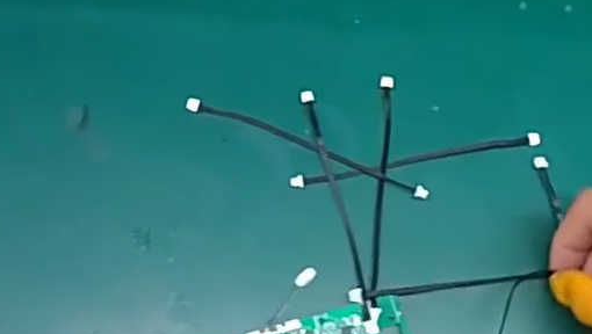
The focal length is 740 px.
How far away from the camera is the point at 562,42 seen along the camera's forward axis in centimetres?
40.2

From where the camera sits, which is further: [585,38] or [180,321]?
[585,38]

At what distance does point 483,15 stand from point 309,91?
0.357ft

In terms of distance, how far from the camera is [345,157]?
1.226ft

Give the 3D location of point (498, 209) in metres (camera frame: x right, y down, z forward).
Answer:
(0.100, 0.021, 0.366)

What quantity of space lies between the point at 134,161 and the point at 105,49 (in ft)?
0.222

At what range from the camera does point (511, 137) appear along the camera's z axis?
38.2 cm

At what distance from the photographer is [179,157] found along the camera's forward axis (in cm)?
37.4

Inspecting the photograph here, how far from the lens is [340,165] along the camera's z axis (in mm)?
373

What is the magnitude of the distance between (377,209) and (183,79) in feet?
0.397

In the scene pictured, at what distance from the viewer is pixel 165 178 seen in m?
0.371

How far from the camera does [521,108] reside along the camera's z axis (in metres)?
0.387

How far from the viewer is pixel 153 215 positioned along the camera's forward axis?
0.364 m

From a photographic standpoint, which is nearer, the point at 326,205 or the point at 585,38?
the point at 326,205

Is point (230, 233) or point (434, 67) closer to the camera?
point (230, 233)

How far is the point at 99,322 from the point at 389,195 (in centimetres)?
15.1

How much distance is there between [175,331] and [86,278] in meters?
0.052

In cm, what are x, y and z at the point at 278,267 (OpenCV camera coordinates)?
(-0.9, 4.8, 35.1)

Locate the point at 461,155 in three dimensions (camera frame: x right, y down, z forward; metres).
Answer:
(0.084, -0.006, 0.379)

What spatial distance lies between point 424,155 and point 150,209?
14.0cm

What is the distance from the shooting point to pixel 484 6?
413 millimetres
